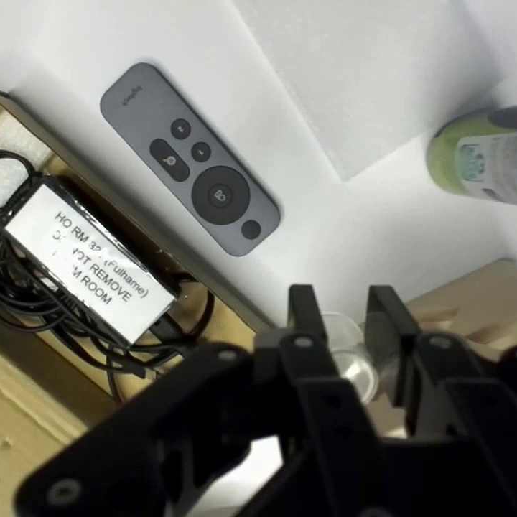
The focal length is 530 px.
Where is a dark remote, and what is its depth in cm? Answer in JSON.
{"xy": [177, 144], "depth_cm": 34.3}
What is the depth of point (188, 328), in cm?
36.3
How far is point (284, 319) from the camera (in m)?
0.371
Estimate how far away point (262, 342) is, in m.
0.139
